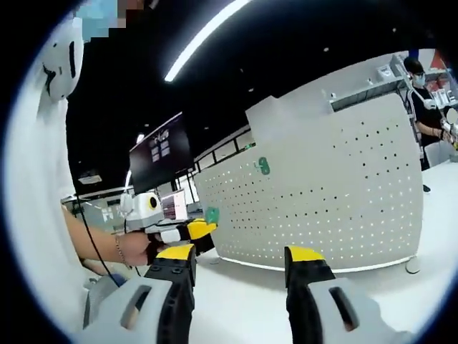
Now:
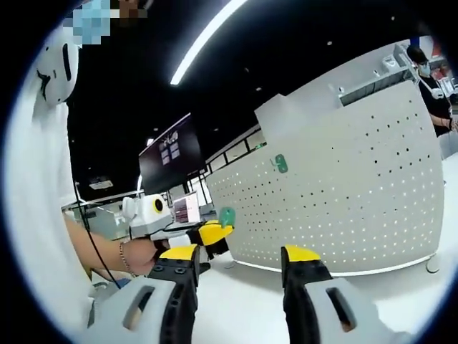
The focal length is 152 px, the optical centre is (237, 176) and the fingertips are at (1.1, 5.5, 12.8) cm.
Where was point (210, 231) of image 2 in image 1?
[196, 227]
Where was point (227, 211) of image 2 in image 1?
[212, 210]
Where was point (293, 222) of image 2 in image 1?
[275, 221]
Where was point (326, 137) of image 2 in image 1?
[313, 139]
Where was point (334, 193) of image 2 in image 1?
[319, 193]
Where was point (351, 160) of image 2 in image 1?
[336, 163]
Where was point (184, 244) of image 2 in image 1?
[175, 239]
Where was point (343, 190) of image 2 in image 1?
[328, 191]
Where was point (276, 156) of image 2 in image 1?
[259, 159]
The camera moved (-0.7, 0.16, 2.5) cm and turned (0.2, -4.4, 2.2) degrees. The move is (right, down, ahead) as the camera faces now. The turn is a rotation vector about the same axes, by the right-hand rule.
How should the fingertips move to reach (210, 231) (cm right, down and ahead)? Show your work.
In image 1: (196, 227)
Lens distortion: small
Corrected for the turn = (196, 227) rotated by (-0.2, 4.4, -2.2) degrees = (210, 228)
Disparity in y = 228 - 231 = -3 px, too small to triangulate
Depth ≈ 20.8 cm
Right of the camera ≈ -4.0 cm
Down from the camera ≈ 8.1 cm
Offset = (right, down, depth) - fingertips = (-4.0, 8.1, 20.8) - (1.1, 5.5, 12.8) = (-5.1, 2.6, 8.0) cm
Between the fingers? no
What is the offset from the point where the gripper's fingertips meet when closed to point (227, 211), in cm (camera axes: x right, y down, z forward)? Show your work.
In image 1: (212, 210)
Lens distortion: small
Corrected for the turn = (212, 210) rotated by (-0.2, 4.4, -2.2) degrees = (225, 211)
Disparity in x = 225 - 227 = -2 px, too small to triangulate
Depth ≈ 22.5 cm
Right of the camera = (x - centre x) * depth / focal length = (227 - 237) * 22.5 / 152 = -1.5 cm
Down from the camera = (y - centre y) * depth / focal length = (211 - 176) * 22.5 / 152 = 5.2 cm
Offset = (right, down, depth) - fingertips = (-1.5, 5.2, 22.5) - (1.1, 5.5, 12.8) = (-2.6, -0.3, 9.7) cm
Between the fingers? no
